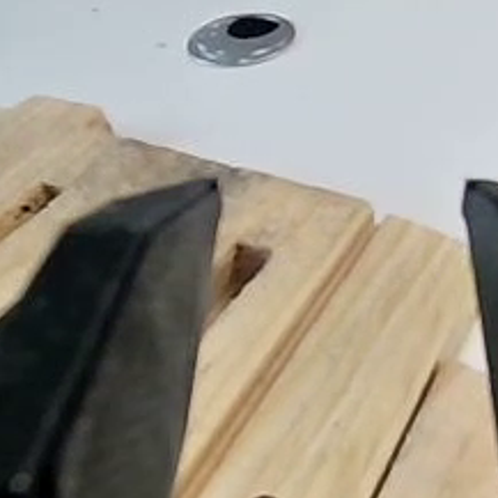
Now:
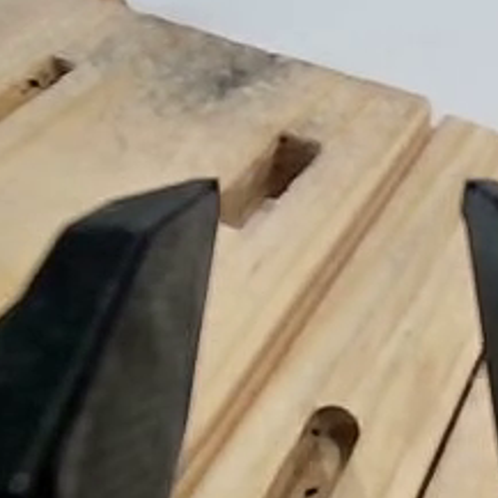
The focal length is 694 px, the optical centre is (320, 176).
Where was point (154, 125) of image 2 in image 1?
hidden
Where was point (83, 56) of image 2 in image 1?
[70, 181]
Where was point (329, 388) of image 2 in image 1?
[263, 480]
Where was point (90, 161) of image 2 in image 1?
hidden
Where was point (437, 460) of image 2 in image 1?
out of view
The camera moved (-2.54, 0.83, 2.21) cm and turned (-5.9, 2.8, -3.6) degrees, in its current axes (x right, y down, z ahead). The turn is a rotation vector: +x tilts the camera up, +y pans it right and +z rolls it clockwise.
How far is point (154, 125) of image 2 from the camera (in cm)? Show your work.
Match in image 1: hidden, so can't triangulate
Depth by eye ~ 19.4 cm
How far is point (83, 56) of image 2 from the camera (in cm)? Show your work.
Match in image 1: (70, 181)
Lens distortion: small
Corrected for the turn = (70, 181) rotated by (5.9, -2.8, 3.6) degrees = (32, 92)
Shift in x = 32 - 83 = -51 px
Pixels from centre = 32 - 320 = -288 px
Depth = (focal length * move right - pixels from centre * move ahead) / shift = (694 * (-2.54) - (-288) * 2.21) / (-51) = (-1762.76 - (-636.48)) / (-51) = -1126.28 / (-51) = 22.1 cm
